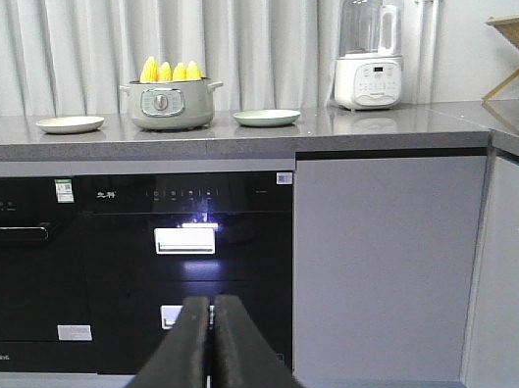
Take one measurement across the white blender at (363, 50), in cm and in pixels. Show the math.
True span ≈ 21.0 cm
Opposite edges: (339, 50), (399, 50)
Span in the image = 399 − 339 = 60 px
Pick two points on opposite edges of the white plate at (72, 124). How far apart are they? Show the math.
True span ≈ 17.7 cm
Opposite edges: (38, 126), (102, 123)
Span in the image = √((102 − 38)² + (126 − 123)²) = 64 px
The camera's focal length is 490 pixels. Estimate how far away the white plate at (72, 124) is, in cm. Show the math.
Distance from the camera = focal length × true span ÷ span in the image = 490 × 17.7 ÷ 64 = 135.5 cm
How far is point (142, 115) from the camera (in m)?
1.329
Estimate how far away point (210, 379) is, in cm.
10.5
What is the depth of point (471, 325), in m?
1.326
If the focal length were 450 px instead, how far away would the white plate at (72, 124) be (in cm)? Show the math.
Distance from the camera = focal length × true span ÷ span in the image = 450 × 17.7 ÷ 64 = 124.5 cm
